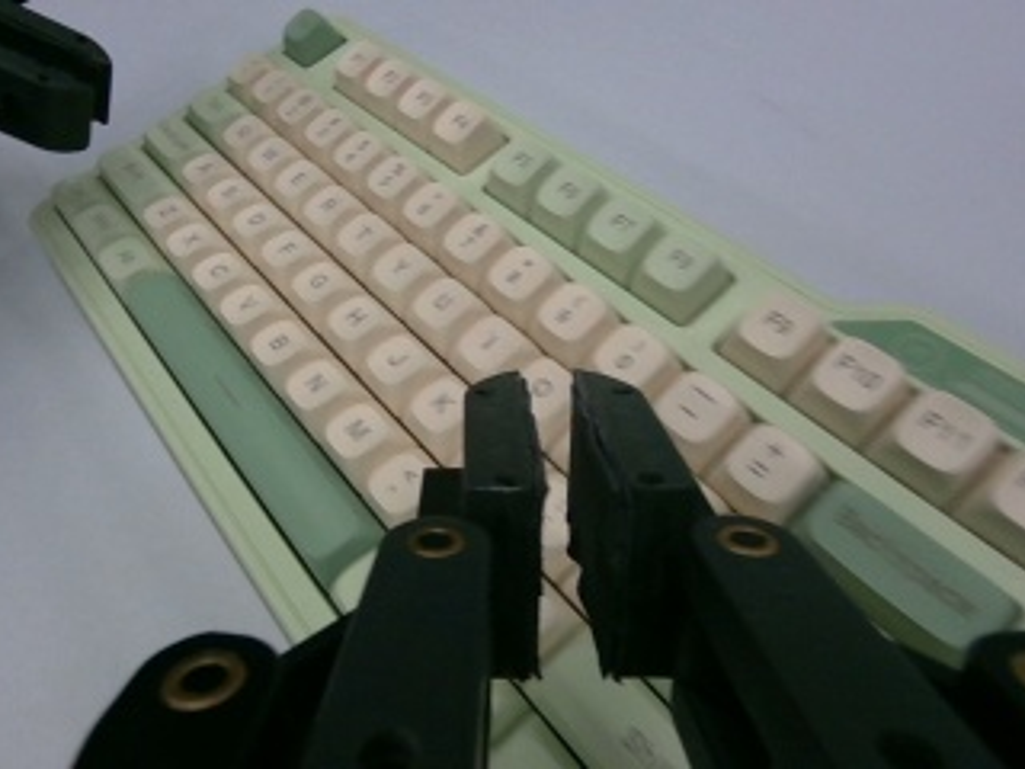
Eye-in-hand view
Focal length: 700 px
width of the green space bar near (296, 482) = 18 millimeters
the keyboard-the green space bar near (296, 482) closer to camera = the green space bar
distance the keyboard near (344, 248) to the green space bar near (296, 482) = 72 millimeters
